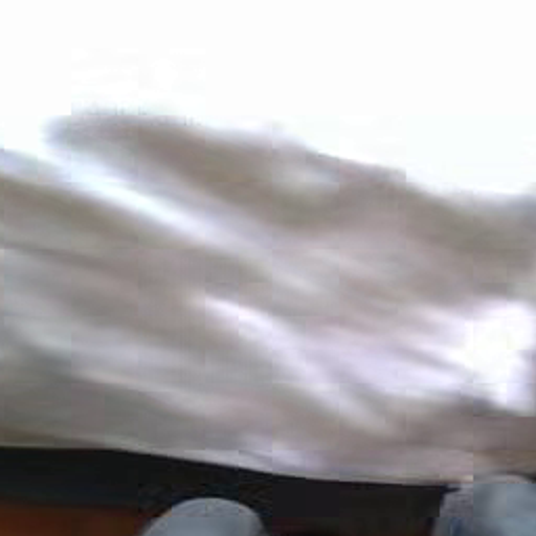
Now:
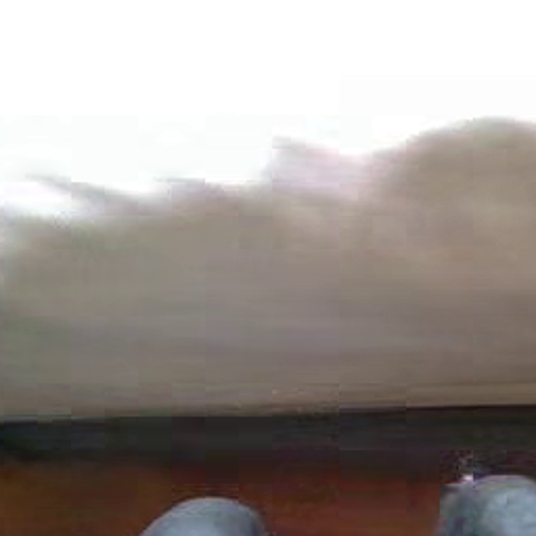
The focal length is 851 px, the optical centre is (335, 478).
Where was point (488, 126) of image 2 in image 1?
out of view
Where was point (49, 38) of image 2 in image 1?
out of view
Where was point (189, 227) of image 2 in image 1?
out of view
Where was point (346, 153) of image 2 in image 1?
out of view
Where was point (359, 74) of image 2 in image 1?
out of view
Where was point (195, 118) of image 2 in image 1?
out of view
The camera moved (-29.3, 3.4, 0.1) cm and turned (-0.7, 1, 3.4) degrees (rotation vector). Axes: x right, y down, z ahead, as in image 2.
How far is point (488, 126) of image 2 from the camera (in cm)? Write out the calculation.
Match in image 1: out of view, so can't triangulate
Estimated depth ≈ 23.7 cm
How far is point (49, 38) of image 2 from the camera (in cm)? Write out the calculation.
Match in image 1: out of view, so can't triangulate
Estimated depth ≈ 23.7 cm
